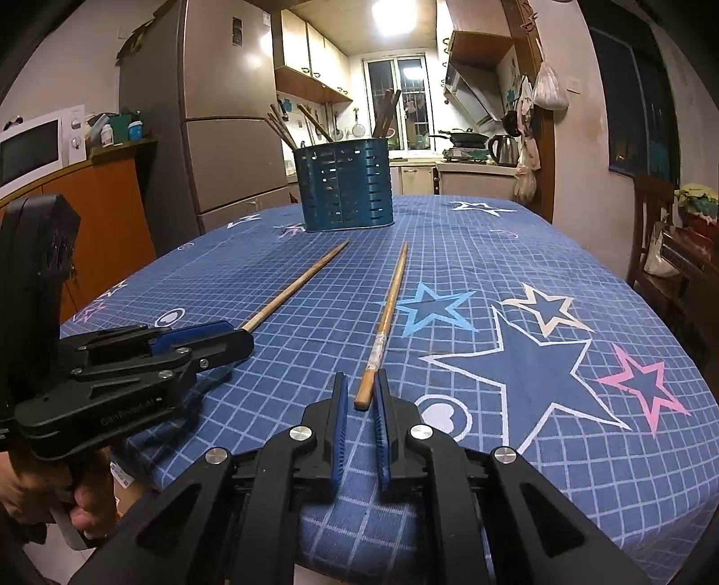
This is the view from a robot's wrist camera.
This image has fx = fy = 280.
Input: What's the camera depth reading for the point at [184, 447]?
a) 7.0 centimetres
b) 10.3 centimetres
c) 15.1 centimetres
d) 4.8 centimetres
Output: b
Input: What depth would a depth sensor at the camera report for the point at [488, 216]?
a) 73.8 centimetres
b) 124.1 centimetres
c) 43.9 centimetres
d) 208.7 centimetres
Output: c
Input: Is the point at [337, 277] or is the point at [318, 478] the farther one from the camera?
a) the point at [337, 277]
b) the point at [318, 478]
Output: a
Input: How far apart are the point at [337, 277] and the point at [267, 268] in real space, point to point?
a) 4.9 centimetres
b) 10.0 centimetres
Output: b
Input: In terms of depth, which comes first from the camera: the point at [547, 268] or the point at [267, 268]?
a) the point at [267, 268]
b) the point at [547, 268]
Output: b
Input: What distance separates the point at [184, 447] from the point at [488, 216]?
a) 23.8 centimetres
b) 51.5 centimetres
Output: b
